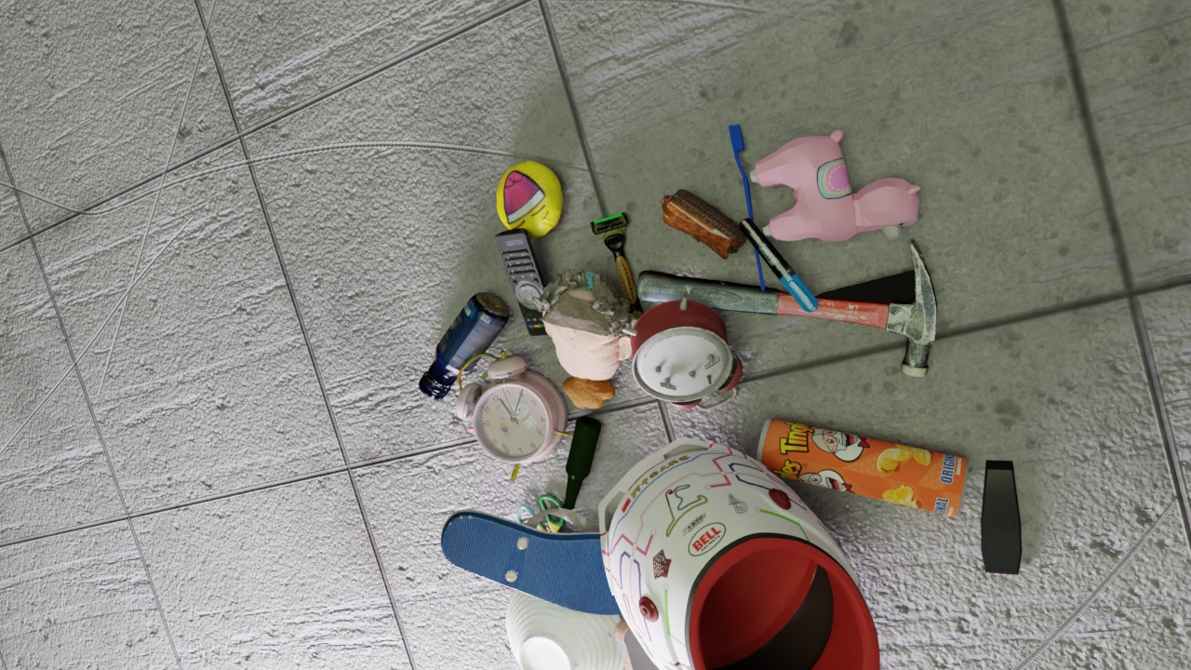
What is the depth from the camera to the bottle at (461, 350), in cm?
110.0
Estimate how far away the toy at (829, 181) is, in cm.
88.1
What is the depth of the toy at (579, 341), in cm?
101.3
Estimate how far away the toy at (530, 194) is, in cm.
103.2
